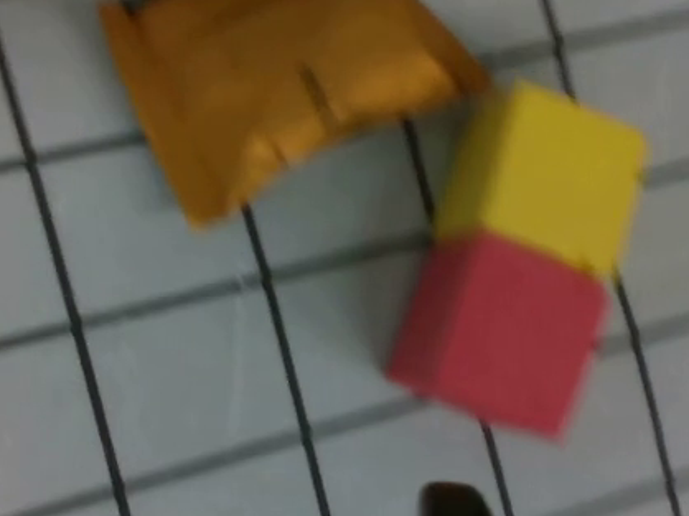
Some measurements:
Planning a pinch grasp on the yellow block at (543,173): how wide is it, in mm? No need to be exact.
Answer: 47
Checking: how far is the yellow block at (543,173) from the small orange snack packet at (279,68), in mm? No need to be exact.
Answer: 69
